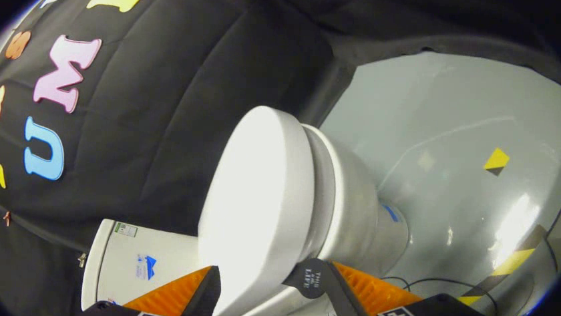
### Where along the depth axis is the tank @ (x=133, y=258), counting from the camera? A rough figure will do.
~39 cm

